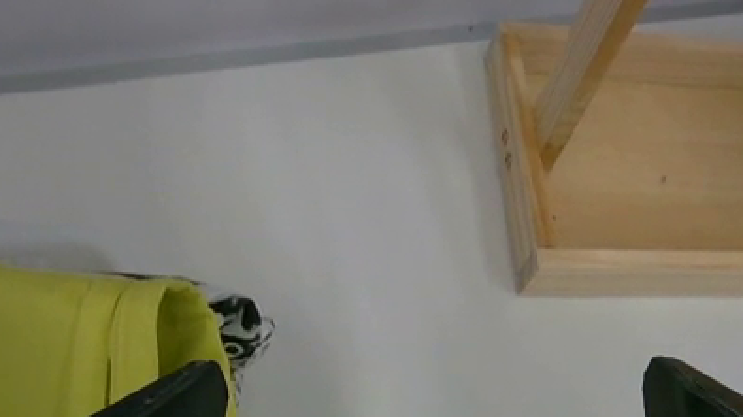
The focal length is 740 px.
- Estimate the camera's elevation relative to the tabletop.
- It's 49.1 cm up.
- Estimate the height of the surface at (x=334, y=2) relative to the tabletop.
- It's 3.0 cm up.
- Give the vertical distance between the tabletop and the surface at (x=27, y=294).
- Its height is 22.6 cm.
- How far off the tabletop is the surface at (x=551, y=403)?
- Its height is 0.0 cm.
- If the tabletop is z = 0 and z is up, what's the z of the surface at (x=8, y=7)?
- It's 6.0 cm up.
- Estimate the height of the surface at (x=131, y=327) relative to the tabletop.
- Its height is 24.5 cm.
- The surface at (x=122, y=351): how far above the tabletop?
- It's 24.1 cm up.
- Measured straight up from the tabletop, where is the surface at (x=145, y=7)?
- Its height is 4.7 cm.
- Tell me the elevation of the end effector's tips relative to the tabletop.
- The drop is 35.2 cm.
